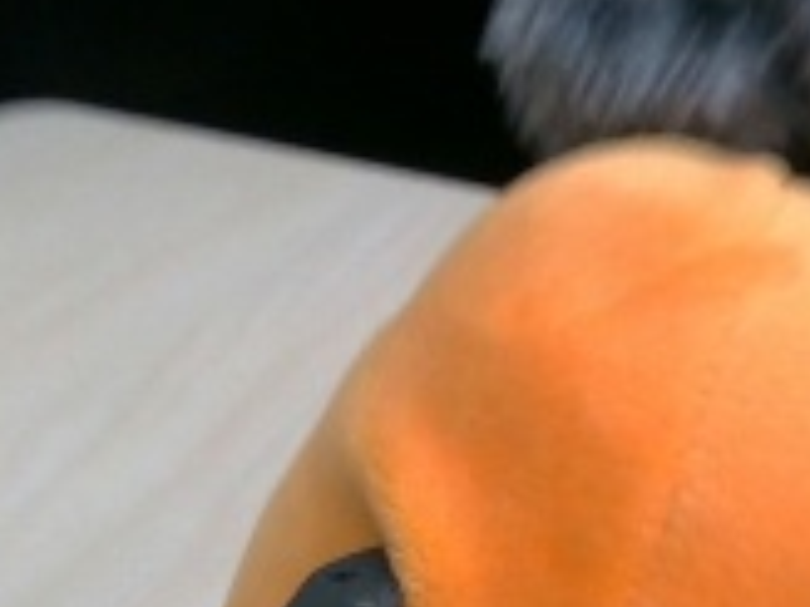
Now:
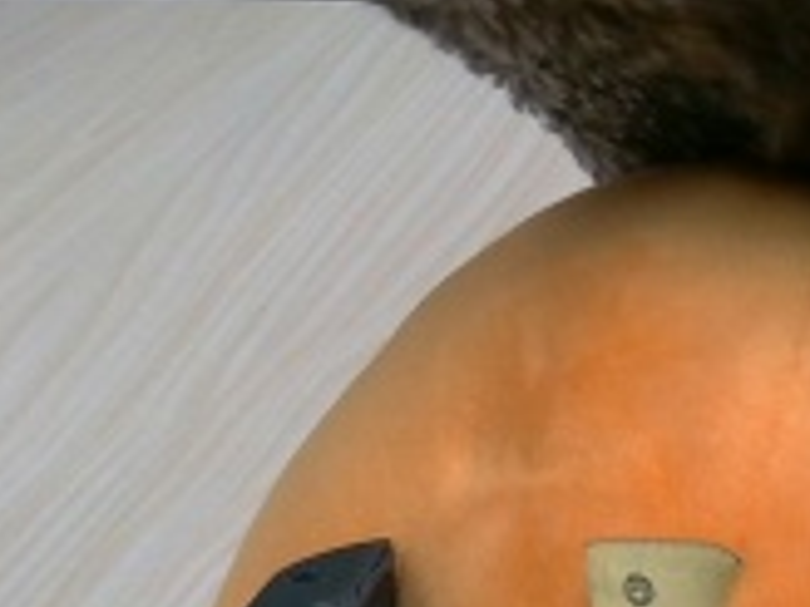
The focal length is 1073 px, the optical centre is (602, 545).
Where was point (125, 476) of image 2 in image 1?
[141, 571]
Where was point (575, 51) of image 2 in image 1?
moved
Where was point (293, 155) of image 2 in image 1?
[322, 299]
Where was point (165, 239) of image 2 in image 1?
[194, 356]
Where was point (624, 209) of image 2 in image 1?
moved
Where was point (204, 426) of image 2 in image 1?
[221, 536]
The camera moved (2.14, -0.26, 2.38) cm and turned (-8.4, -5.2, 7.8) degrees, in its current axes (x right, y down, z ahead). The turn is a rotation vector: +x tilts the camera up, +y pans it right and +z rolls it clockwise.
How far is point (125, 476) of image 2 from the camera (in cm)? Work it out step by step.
In image 1: (141, 571)
Lens distortion: small
Corrected for the turn = (141, 571) rotated by (8.4, 5.2, -7.8) degrees = (248, 469)
Disparity in x = 248 - 125 = 123 px
Pixels from centre = 248 - 602 = -354 px
Depth = (focal length · move right - pixels from centre · move ahead) / disparity = (1073 · 2.14 - (-354) · 2.38) / 123 = (2296.22 - (-842.52)) / 123 = 3138.74 / 123 = 25.5 cm
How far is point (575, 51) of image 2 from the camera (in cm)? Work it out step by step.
In image 1: it moved, so can't triangulate
Estimated depth ≈ 10.9 cm
